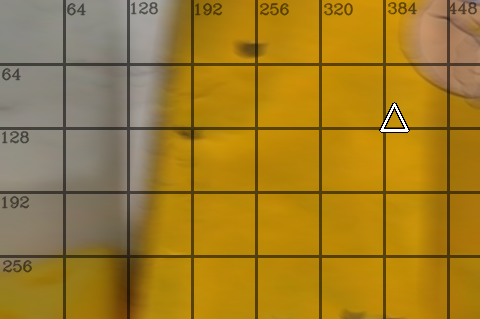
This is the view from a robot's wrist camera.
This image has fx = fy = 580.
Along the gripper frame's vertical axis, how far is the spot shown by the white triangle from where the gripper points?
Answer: Up: 2.1 centimetres.
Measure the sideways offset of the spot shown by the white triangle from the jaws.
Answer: Right: 2.0 centimetres.
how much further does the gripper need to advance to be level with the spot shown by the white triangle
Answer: Approx. 1.6 centimetres.
